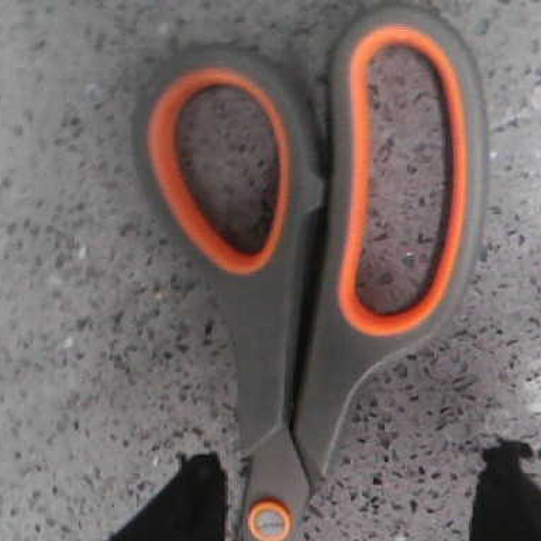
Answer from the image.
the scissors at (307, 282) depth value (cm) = 15.8
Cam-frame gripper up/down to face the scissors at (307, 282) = up
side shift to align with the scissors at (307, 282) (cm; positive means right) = -0.9
